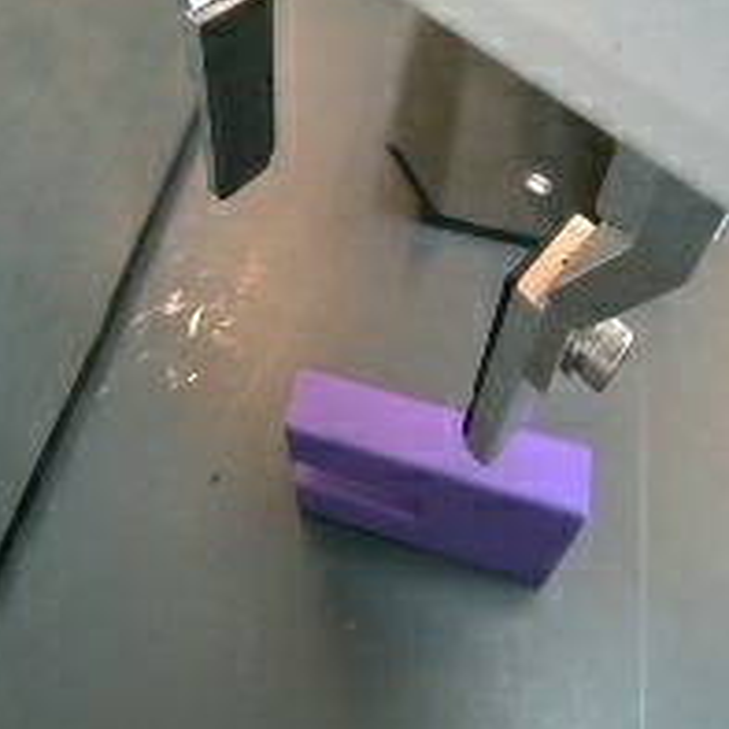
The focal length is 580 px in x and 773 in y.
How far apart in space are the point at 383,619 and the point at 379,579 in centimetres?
1.2

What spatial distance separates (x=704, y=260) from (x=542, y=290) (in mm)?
239

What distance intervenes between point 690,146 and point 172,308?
25.6 cm

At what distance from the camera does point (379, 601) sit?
0.23 meters

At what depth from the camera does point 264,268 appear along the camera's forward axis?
296 mm

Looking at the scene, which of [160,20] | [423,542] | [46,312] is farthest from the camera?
[160,20]

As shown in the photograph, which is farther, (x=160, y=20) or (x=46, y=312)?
(x=160, y=20)

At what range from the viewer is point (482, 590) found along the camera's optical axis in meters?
0.23

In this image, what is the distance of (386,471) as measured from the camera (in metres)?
0.20

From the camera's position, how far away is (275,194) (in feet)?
1.04

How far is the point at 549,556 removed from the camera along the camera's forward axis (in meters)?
0.21

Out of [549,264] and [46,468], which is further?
[46,468]

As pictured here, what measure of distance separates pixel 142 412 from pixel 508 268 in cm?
18.5

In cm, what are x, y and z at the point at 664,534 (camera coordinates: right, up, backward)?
(11.9, -5.1, -23.9)

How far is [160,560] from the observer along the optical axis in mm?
230

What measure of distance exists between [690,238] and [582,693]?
0.17 meters

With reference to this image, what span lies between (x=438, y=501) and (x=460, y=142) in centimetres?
17.8

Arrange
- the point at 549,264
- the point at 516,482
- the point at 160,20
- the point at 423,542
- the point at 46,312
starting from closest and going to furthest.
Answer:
the point at 549,264 → the point at 516,482 → the point at 423,542 → the point at 46,312 → the point at 160,20

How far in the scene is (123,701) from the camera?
0.21 metres

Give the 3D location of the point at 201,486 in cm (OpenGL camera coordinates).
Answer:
(-7.0, -4.0, -24.4)

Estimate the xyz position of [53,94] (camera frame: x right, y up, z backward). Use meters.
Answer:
(-0.152, 0.099, -0.273)

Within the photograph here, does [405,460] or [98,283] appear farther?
[98,283]

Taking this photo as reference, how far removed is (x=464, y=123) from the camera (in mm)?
332
